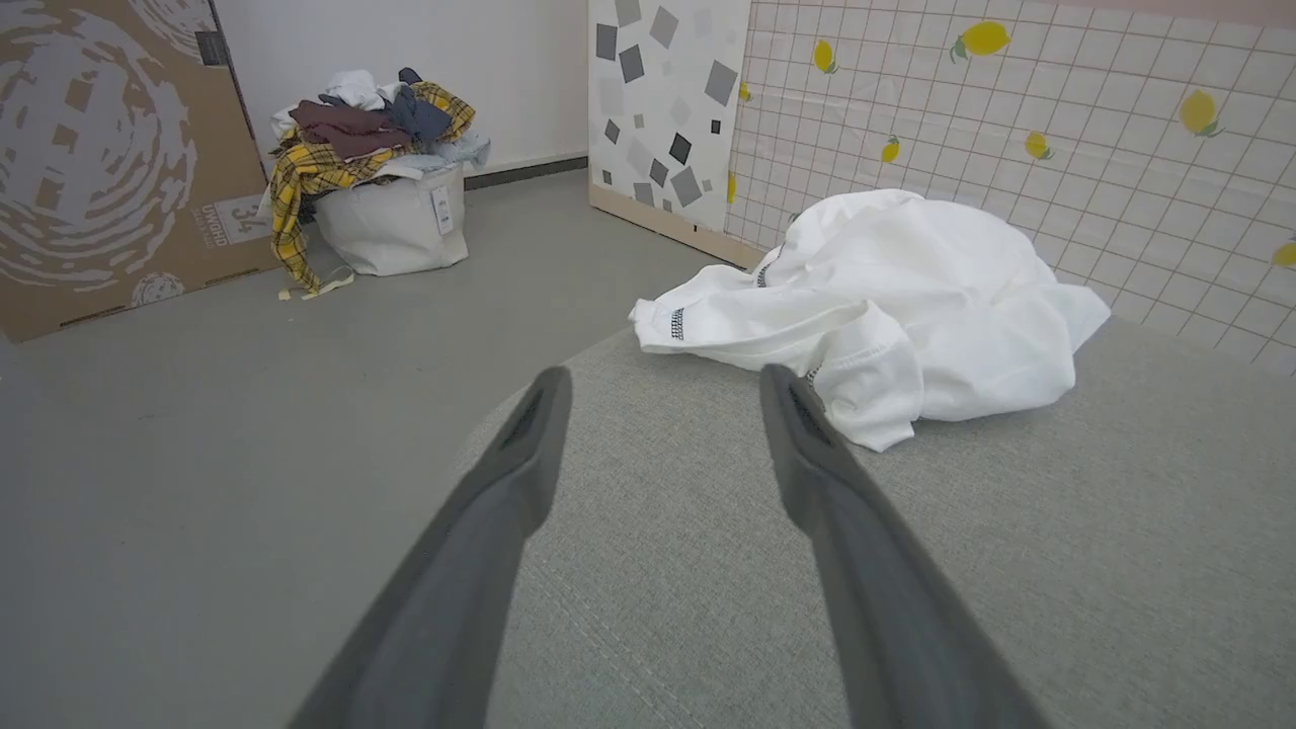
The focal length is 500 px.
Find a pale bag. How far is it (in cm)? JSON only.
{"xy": [394, 228], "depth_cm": 120.1}
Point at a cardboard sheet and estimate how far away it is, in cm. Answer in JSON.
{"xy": [101, 152], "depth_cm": 97.6}
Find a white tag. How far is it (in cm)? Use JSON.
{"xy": [442, 208], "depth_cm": 123.8}
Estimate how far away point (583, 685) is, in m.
0.185
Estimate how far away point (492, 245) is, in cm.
147.4
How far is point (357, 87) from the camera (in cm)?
110.3
